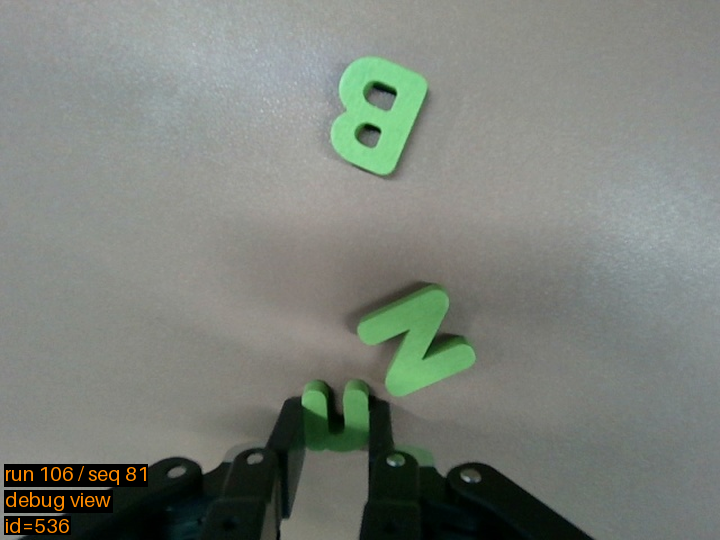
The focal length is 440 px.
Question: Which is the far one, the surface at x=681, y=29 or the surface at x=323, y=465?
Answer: surface at x=323, y=465

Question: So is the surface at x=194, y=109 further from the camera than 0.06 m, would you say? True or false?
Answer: True

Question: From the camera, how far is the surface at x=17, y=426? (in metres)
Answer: 0.166

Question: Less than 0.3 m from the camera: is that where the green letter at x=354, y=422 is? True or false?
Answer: True

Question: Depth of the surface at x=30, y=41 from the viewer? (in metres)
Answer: 0.137

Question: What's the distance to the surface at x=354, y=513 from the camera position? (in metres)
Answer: 0.166

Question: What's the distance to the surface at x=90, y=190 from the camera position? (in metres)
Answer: 0.146

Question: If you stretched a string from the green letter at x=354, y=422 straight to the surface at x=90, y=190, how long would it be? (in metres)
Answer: 0.119

